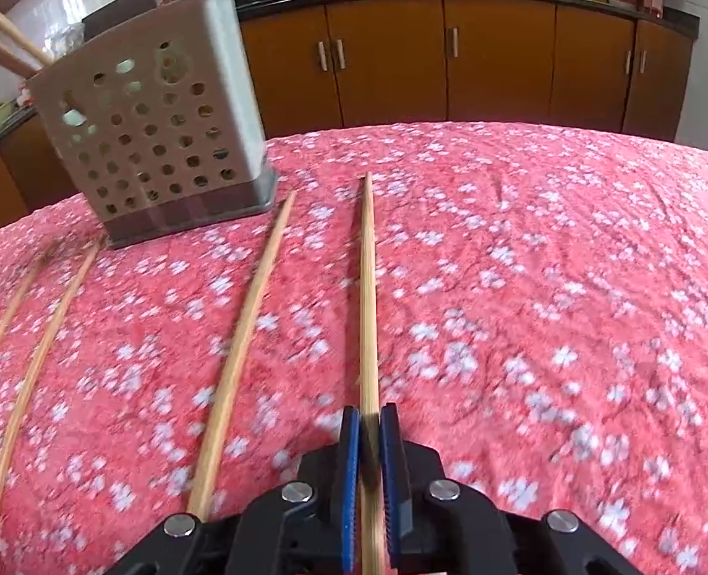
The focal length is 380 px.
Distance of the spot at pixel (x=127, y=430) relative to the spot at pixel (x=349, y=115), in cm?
129.0 cm
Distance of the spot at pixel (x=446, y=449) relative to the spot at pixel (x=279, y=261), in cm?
12.4 cm
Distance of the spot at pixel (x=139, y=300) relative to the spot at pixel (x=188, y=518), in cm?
15.8 cm
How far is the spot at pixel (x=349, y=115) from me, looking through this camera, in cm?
Looks like 123.8 cm.
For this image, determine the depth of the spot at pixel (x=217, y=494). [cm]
About 11.1 cm from the camera.
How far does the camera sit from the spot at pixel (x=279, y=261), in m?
I'd say 0.195 m.
